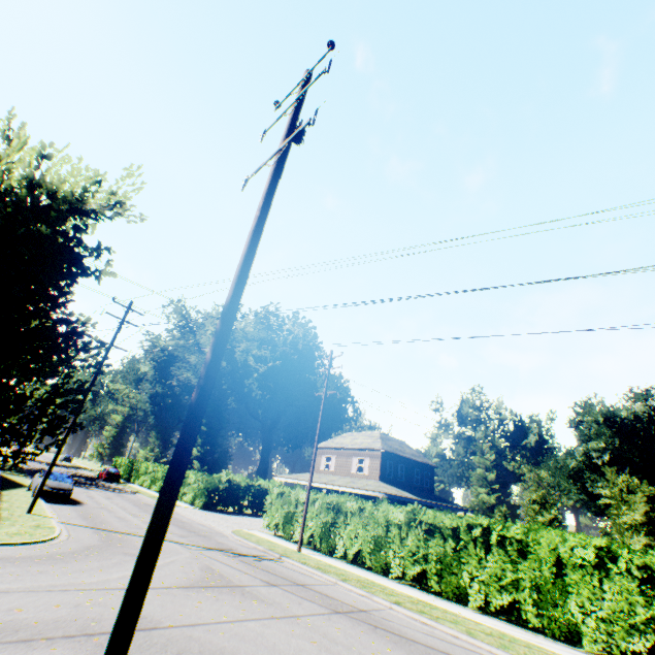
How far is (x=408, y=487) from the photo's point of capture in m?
35.4

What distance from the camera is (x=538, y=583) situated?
1164 cm

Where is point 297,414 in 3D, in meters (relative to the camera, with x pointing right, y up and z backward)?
(-5.75, -16.66, -62.86)

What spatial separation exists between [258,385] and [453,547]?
1914 inches

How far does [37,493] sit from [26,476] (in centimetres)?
2209

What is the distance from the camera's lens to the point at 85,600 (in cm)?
790

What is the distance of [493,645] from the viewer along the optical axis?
9.39 m

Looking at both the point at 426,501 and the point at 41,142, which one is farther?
the point at 426,501

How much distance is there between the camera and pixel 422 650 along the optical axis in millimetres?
8491

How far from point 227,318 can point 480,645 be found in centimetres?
1175

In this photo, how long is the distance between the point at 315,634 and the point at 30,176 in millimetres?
10918

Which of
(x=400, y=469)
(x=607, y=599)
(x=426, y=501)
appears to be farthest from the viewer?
(x=400, y=469)

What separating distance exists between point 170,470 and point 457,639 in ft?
36.2

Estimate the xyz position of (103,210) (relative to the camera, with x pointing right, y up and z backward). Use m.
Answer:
(-3.67, 1.89, -5.40)

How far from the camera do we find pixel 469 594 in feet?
42.4

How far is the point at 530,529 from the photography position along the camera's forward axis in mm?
12698

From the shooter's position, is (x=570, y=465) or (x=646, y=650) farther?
(x=570, y=465)

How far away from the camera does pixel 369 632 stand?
901cm

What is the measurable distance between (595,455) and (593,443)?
5.44 feet

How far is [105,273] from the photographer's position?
5699 mm

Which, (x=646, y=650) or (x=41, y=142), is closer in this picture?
(x=41, y=142)

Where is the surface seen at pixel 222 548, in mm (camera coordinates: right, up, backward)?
(-5149, -10813, -16103)

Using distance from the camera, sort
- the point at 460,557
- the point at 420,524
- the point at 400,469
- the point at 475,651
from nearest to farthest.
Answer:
the point at 475,651 → the point at 460,557 → the point at 420,524 → the point at 400,469
